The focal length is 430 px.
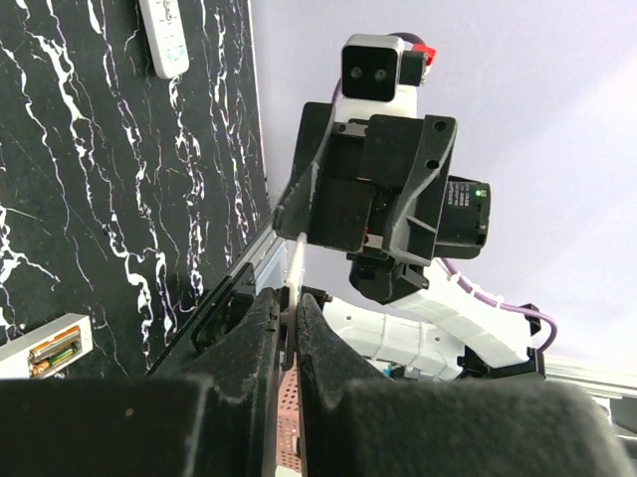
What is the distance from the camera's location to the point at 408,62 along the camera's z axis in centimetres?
31.1

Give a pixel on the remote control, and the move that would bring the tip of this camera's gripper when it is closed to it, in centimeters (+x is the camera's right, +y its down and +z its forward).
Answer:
[163, 35], offset (-13.7, -21.4, 25.4)

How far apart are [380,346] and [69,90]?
17.70 inches

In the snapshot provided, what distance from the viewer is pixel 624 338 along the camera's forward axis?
2.693 ft

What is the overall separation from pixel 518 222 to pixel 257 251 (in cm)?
45.5

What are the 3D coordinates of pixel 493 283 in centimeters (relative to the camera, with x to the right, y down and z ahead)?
(32.9, 8.6, 83.2)

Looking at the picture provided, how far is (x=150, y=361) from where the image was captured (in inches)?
17.96

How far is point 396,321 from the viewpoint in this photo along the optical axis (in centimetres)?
58.7

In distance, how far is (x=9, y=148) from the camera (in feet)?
0.900

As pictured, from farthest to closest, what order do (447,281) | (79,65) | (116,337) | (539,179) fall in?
(539,179), (447,281), (116,337), (79,65)

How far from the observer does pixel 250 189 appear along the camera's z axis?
0.705 meters

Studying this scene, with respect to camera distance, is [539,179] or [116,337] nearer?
[116,337]

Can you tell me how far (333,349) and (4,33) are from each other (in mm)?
313

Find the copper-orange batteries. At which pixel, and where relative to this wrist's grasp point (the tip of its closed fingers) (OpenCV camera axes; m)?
[57,348], offset (-0.179, 0.061, 0.151)

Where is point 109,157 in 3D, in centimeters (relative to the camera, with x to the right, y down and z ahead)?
(-18.6, -7.2, 37.2)

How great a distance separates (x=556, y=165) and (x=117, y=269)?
66.3 centimetres

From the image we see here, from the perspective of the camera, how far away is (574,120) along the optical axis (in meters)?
0.668

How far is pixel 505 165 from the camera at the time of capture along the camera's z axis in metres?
0.723

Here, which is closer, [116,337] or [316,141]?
[316,141]
